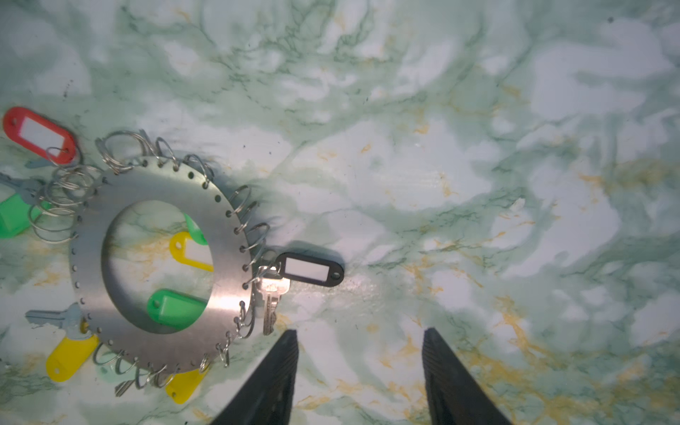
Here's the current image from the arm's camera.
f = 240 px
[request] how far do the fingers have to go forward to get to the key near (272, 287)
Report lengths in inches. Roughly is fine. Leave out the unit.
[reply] 3
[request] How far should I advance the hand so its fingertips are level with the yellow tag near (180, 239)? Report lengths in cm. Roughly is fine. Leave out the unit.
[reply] 8
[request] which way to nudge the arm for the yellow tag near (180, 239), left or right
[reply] left
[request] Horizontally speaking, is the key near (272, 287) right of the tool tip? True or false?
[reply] False
